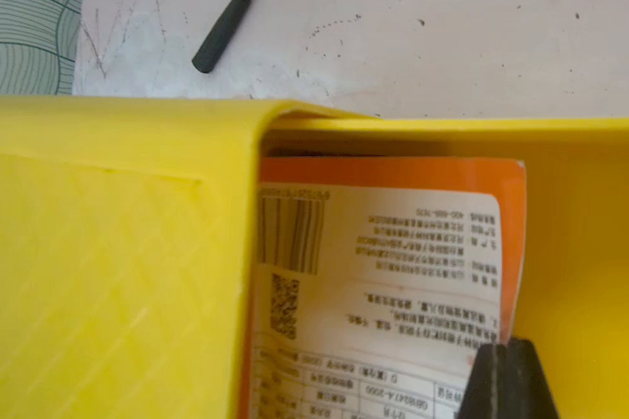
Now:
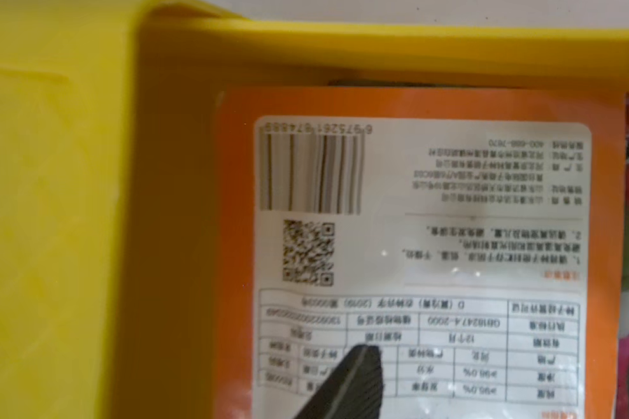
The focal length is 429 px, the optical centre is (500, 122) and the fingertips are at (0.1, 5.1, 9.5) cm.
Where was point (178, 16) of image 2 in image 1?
[292, 118]
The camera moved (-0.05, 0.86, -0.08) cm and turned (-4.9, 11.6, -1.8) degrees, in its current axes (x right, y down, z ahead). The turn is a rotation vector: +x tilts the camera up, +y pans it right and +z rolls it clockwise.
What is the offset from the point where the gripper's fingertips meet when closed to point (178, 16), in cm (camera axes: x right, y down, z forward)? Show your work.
In image 1: (292, 118)
Lens distortion: small, but non-square pixels can throw off triangulation
Depth by eye ~ 7.5 cm
Right of the camera ~ -5.7 cm
Down from the camera ~ -1.7 cm
From the fingertips = (right, down, depth) - fingertips = (-5.7, -1.7, 7.5) - (0.1, 5.1, 9.5) = (-5.8, -6.8, -2.0) cm
Would the fingertips close on that exact spot? no
